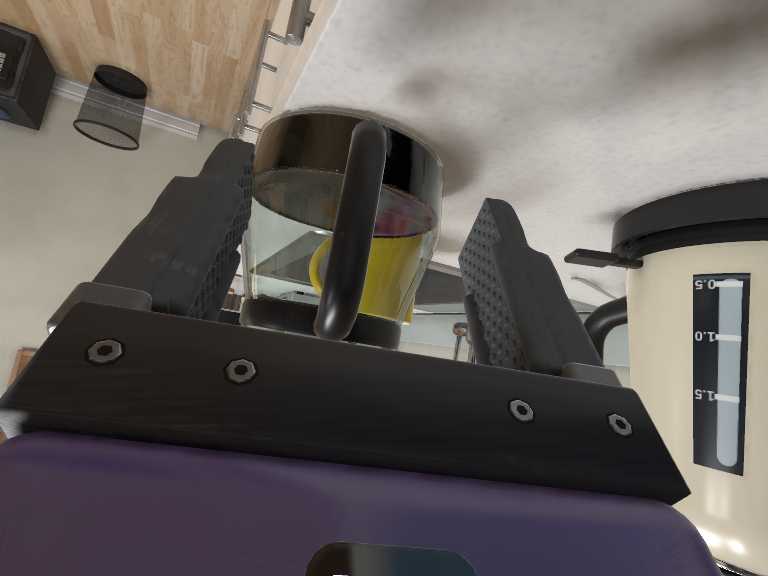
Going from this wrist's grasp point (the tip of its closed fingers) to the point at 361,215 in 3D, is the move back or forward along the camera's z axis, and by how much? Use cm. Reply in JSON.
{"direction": "forward", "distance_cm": 2.8}

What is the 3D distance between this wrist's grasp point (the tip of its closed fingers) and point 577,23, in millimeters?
100

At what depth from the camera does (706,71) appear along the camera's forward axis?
16.6 centimetres

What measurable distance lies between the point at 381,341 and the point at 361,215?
3.44 inches

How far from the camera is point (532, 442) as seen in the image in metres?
0.064

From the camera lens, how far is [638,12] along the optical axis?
145 millimetres

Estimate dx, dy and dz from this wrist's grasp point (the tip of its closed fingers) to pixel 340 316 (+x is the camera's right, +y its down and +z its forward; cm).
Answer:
(-1.2, 4.1, 2.8)

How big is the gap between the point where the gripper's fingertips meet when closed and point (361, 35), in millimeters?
80

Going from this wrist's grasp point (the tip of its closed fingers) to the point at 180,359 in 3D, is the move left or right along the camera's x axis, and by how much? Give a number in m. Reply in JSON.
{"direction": "left", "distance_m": 0.022}

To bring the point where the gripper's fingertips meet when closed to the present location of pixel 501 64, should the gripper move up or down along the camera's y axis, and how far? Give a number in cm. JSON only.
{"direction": "up", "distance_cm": 6.6}

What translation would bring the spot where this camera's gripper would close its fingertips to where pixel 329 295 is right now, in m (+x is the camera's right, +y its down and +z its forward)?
(-0.016, 0.032, 0.026)

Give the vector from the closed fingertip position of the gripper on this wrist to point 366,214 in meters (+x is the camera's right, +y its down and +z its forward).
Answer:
(-0.001, -0.002, 0.029)

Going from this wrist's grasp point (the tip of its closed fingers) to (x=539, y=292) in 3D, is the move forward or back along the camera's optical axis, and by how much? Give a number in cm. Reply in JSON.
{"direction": "back", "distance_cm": 4.0}

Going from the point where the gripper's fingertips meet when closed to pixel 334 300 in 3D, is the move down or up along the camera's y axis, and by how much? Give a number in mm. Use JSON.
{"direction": "down", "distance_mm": 34}

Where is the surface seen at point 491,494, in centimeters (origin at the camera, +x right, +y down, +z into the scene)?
(1.4, 2.7, 5.6)

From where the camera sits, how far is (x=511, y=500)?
56 millimetres

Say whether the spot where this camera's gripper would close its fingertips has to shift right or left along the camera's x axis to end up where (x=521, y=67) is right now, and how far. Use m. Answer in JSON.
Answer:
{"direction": "right", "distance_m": 0.064}

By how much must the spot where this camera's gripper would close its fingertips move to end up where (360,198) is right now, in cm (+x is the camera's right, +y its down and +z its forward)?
(-0.4, -0.9, 2.8)
